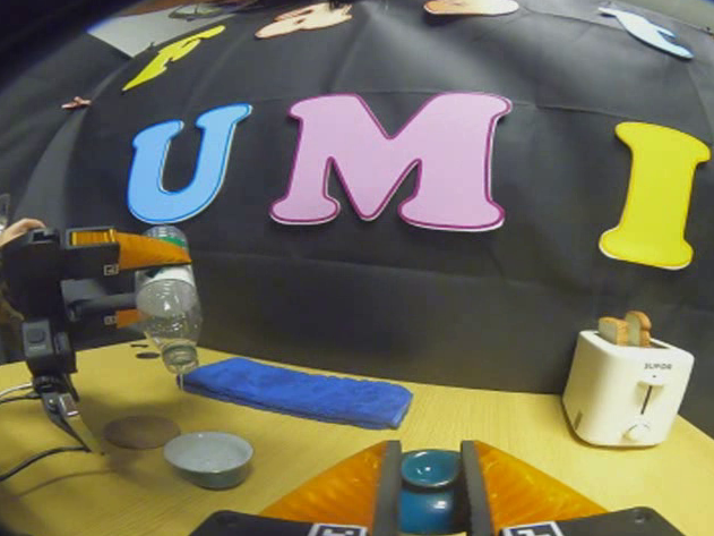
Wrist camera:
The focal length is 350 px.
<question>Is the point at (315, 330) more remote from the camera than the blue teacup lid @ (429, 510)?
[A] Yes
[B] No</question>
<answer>[A] Yes</answer>
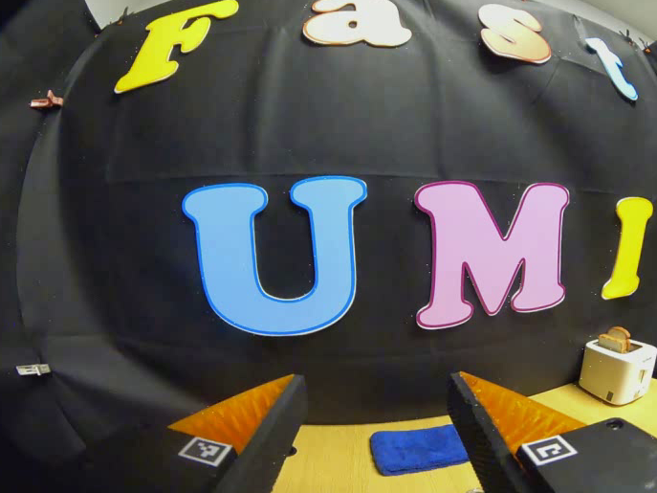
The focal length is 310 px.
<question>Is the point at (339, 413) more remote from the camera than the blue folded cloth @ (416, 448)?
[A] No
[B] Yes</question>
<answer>[B] Yes</answer>
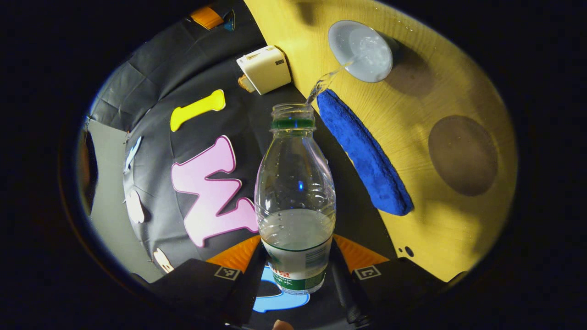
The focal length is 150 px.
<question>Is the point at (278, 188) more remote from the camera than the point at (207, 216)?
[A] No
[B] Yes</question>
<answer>[A] No</answer>
